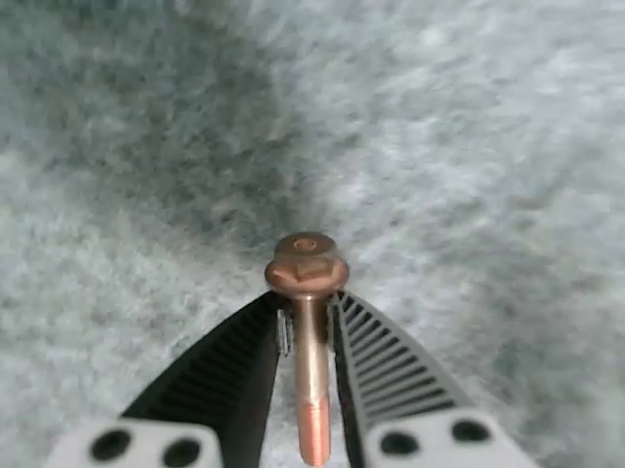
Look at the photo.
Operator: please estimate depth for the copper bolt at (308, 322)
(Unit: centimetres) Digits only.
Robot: 11.5
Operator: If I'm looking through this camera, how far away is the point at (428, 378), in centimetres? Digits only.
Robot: 8.8
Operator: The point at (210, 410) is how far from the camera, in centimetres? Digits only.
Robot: 8.3
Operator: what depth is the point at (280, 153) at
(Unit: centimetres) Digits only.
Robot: 12.6
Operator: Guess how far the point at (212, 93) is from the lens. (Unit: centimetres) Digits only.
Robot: 12.0
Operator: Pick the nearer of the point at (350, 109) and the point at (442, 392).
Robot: point at (442, 392)
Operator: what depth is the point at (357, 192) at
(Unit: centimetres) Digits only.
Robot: 13.1
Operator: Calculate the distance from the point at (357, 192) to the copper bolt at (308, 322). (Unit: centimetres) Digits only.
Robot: 4.1
